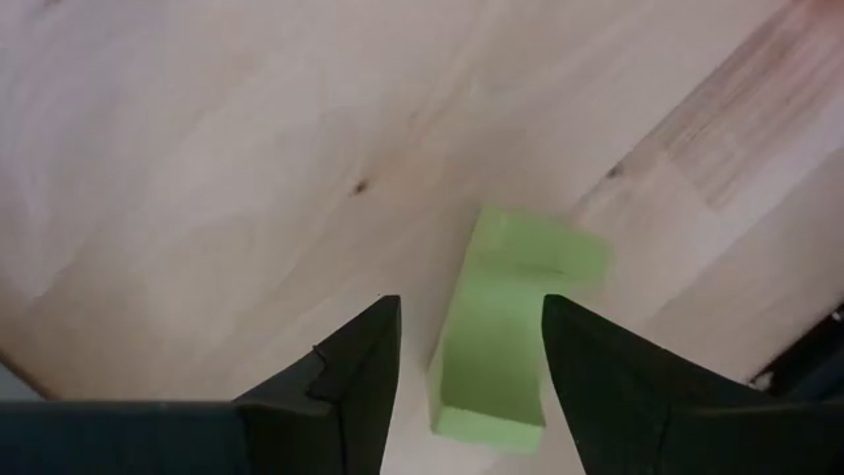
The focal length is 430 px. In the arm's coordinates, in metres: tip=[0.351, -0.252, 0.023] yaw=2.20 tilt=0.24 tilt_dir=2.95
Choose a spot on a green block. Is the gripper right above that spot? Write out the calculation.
Green block: at (532, 259)
Spot straight below the gripper: (442, 285)
Gap right in the picture ≈ 0.025 m
Gap up in the picture ≈ 0.010 m
Picture right, in the arm's axes = (cos(yaw), sin(yaw)) = (cos(2.20), sin(2.20)) = (-0.589, 0.808)
Picture up, in the arm's axes = (-sin(yaw), cos(yaw)) = (-0.808, -0.589)
Move = gap right × picture right + gap up × picture up = 0.025 × (-0.589, 0.808) + 0.010 × (-0.808, -0.589) = (-0.023, 0.014) m
New position = tip + move = (0.351, -0.252) + (-0.023, 0.014) = (0.328, -0.238) m
Length of the move = √((-0.023)² + 0.014²) = 0.027 m
Lined up (within 0.02 m)? 0.027 ≥ 0.02, so no
